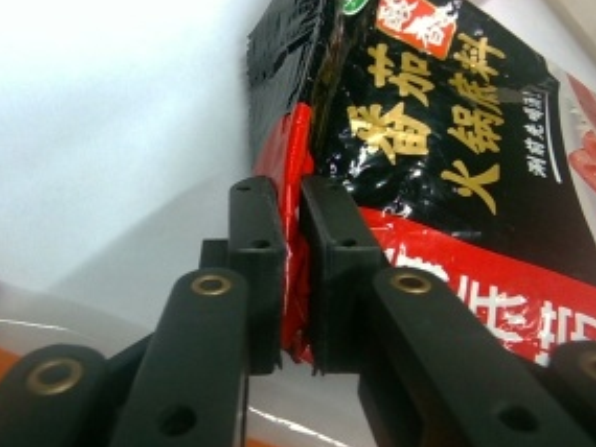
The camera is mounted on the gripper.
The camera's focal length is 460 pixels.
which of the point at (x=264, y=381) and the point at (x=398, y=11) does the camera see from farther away point at (x=398, y=11)
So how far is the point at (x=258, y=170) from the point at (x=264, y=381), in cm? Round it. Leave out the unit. 5
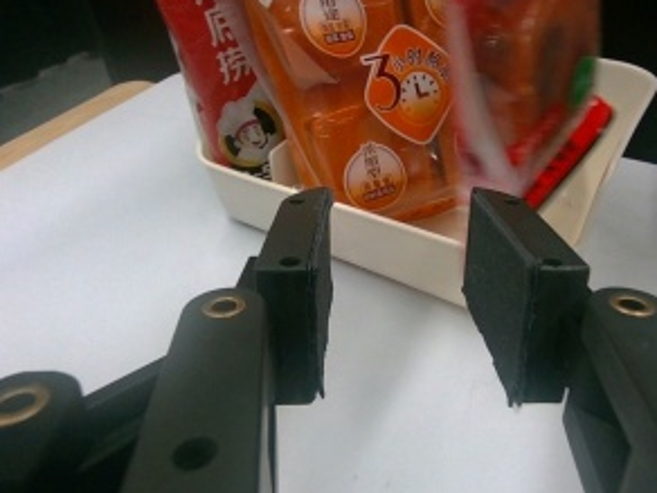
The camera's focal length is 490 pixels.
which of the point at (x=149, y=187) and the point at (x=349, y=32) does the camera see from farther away point at (x=149, y=187)
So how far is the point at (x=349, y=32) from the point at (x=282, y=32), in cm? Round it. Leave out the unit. 3
